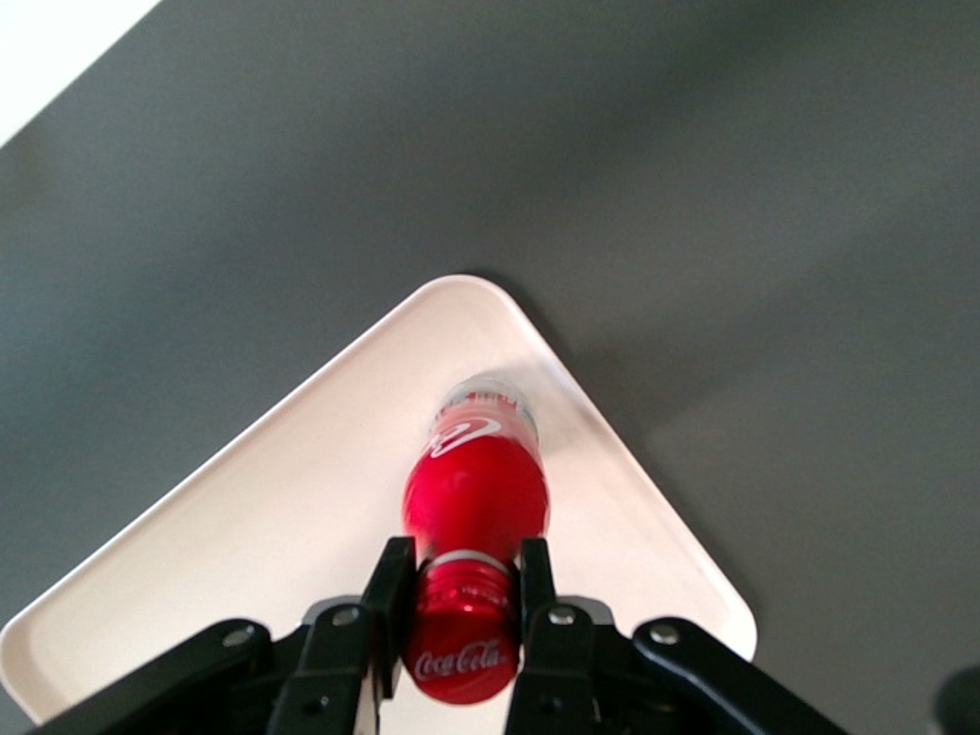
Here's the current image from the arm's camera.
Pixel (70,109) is 0.0 cm above the work surface.
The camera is 30.2 cm above the work surface.
